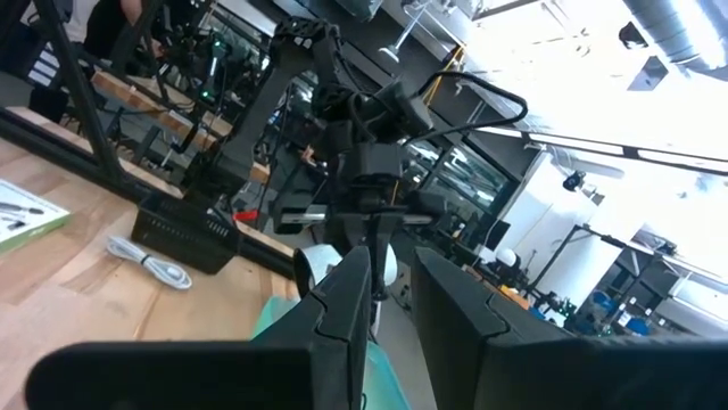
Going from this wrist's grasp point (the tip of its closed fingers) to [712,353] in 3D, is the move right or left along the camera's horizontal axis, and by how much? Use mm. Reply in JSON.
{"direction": "right", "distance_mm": 23}

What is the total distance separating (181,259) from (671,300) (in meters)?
5.232

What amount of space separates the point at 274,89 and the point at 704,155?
306.5 cm

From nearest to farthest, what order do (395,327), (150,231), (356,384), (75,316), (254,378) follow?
(254,378)
(356,384)
(75,316)
(150,231)
(395,327)

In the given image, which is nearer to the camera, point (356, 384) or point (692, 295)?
point (356, 384)

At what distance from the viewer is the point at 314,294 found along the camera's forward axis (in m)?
0.075

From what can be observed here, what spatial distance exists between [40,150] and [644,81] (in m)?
3.250

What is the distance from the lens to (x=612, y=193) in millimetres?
4550

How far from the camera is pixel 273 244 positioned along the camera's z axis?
811 millimetres

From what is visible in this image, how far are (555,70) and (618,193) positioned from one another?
2087 millimetres

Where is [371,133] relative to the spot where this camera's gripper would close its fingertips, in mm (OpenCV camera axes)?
(0, -93, 301)

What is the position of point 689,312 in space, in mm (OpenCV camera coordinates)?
(3591, 1218, 3983)

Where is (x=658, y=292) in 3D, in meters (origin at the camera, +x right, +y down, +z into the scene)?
(3.316, 1.016, 4.073)

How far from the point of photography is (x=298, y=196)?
394 millimetres

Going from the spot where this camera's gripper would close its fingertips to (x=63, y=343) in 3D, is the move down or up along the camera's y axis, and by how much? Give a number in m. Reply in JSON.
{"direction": "down", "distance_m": 0.103}

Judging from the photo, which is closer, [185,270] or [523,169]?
[185,270]

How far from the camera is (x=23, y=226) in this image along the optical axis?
0.386 meters

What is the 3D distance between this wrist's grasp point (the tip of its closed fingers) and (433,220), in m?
0.347

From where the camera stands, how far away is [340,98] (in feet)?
1.466

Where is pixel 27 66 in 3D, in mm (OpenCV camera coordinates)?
(-1334, -537, 1454)

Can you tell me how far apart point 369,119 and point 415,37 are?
4387 mm

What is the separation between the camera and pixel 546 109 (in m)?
3.984

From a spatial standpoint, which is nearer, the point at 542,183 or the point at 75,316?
the point at 75,316

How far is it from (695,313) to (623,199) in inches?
55.37

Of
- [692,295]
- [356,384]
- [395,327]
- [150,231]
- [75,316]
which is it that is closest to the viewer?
[356,384]

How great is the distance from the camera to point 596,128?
11.903 ft

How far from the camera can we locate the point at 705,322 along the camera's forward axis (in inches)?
153.77
